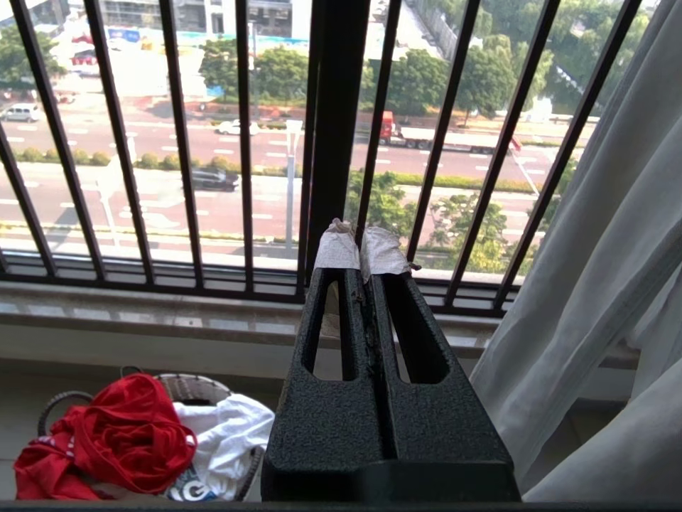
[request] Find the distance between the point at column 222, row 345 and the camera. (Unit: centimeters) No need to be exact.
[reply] Roughly 120 centimeters from the viewpoint.
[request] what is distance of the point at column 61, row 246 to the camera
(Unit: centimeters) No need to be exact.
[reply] The camera is 115 centimeters from the point at column 61, row 246.
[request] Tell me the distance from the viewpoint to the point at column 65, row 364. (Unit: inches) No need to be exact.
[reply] The point at column 65, row 364 sits about 50 inches away.
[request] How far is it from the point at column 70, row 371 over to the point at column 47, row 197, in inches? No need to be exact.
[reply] ~21 inches
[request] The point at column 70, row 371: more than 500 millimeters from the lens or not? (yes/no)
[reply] yes
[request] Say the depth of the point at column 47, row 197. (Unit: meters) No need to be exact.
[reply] 1.05 meters from the camera.
